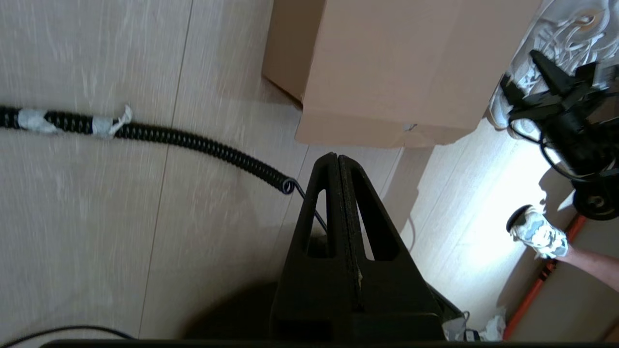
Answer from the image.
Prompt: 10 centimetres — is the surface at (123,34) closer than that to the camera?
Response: nope

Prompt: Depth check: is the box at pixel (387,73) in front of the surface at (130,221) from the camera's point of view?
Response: yep

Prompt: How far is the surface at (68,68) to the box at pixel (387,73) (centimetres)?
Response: Around 34.2 centimetres, point to point.

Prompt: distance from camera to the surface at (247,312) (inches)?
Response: Roughly 23.0 inches.

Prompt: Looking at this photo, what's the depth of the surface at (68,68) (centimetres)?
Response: Close to 32.5 centimetres.

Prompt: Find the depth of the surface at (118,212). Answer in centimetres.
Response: Roughly 41.9 centimetres from the viewpoint.

